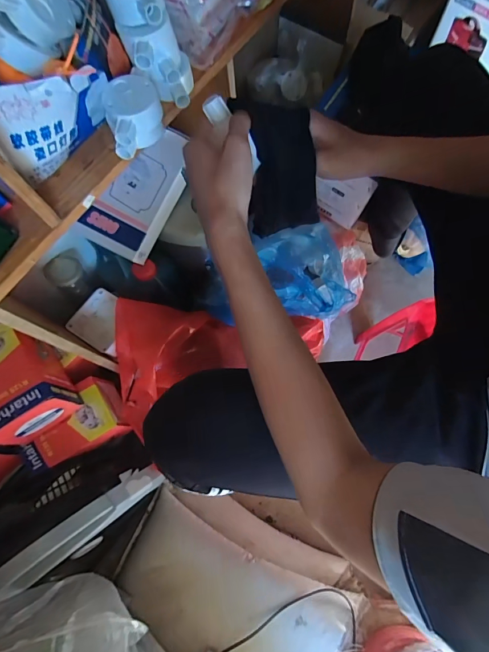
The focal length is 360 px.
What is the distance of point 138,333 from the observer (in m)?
0.702

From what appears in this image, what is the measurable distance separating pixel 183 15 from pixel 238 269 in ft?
1.243

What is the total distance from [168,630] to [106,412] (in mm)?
418

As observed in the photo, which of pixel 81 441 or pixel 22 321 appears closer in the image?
pixel 22 321

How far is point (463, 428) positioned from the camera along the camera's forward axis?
38.6cm

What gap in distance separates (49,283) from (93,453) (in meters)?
0.344

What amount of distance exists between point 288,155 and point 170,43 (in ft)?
0.732

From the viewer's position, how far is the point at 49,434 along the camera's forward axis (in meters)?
0.712

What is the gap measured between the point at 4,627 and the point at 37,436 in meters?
0.271

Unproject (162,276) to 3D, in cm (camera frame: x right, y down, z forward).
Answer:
(-18.3, -12.1, 84.7)

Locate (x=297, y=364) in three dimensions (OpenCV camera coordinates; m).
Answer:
(0.047, 0.030, 0.294)

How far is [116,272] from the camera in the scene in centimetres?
83.5

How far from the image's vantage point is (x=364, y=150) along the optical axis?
0.380 metres

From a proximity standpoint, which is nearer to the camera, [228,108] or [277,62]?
[228,108]

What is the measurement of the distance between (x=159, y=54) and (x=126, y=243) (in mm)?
285

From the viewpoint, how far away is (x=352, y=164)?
38.3 cm

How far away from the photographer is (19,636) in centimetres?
53.3

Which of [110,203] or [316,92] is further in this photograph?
[316,92]

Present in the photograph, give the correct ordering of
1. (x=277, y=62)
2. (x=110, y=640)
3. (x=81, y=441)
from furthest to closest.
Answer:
(x=277, y=62) → (x=81, y=441) → (x=110, y=640)

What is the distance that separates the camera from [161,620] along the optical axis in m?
0.707

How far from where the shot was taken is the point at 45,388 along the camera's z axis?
62.6cm

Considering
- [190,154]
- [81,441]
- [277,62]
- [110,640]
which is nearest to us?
[190,154]

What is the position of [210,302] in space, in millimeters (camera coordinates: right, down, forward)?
(-72, -59, 830)
